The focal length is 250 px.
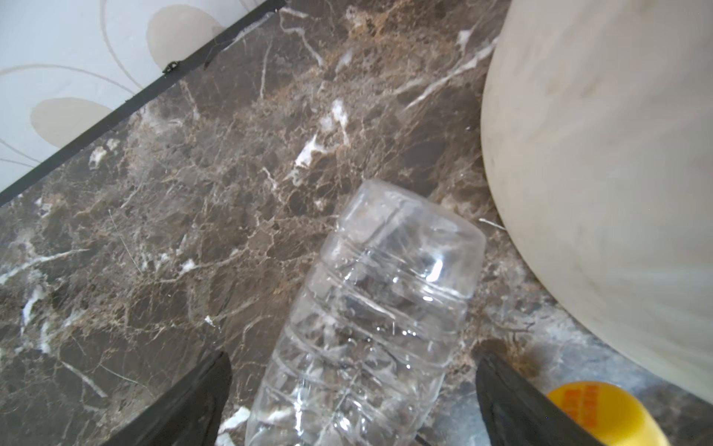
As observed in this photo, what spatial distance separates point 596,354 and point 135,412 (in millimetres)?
241

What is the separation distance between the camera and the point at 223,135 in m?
0.158

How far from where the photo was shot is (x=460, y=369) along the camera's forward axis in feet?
0.381

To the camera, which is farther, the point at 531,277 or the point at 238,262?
the point at 238,262

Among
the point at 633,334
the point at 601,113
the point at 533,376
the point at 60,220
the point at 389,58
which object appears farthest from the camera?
the point at 60,220

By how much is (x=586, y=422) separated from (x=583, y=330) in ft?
0.152

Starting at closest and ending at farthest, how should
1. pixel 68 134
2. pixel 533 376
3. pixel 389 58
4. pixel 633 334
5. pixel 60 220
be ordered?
pixel 633 334 < pixel 533 376 < pixel 389 58 < pixel 60 220 < pixel 68 134

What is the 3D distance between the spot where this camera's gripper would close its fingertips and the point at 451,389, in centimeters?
5.5

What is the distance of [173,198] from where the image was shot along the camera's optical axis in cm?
16.0

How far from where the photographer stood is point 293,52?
0.156 metres

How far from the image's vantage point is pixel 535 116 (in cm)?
7.3

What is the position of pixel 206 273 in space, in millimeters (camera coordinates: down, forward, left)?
(28, 149, 87)

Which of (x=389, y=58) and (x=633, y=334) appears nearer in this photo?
(x=633, y=334)

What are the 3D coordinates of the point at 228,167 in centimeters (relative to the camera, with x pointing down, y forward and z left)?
(-3.2, 15.5, 7.8)

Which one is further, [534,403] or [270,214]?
[270,214]

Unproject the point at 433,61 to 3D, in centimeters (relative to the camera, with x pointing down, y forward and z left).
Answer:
(-8.3, 13.7, -4.4)

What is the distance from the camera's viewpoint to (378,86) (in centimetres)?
14.2

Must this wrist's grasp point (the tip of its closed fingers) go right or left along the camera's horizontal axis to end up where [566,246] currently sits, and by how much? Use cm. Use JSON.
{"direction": "right", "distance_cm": 6.8}

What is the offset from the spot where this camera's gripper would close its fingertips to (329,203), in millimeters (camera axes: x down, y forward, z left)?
(-61, 45, 12)

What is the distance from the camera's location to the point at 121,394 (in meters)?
0.150

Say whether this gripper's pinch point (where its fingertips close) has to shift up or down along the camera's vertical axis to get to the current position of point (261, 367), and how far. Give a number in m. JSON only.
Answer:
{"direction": "down", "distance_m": 0.022}

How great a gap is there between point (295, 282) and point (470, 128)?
12.0 centimetres

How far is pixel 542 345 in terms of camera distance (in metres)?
0.111

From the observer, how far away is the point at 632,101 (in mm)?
44

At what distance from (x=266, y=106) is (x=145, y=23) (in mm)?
110

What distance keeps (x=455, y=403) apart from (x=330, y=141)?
13.8 centimetres

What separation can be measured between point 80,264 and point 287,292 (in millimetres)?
152
